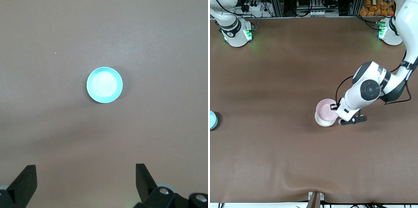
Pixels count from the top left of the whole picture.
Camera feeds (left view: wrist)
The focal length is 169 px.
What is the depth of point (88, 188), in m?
0.681
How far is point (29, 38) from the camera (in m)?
0.580
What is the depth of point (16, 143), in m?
0.650
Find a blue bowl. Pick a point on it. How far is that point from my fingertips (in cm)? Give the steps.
Where the fingertips would meet: pixel (86, 166), depth ≈ 16.4 cm
Blue bowl: pixel (104, 84), depth ≈ 60.1 cm
Ahead = object depth - fingertip depth = 60.1 - 16.4 = 43.7 cm
Right of the fingertips ≈ 3.7 cm
Down from the fingertips ≈ -13.3 cm
Total distance = sqrt(ahead^2 + right^2 + down^2) = sqrt(43.7^2 + 3.7^2 + (-13.3)^2) = 45.8 cm
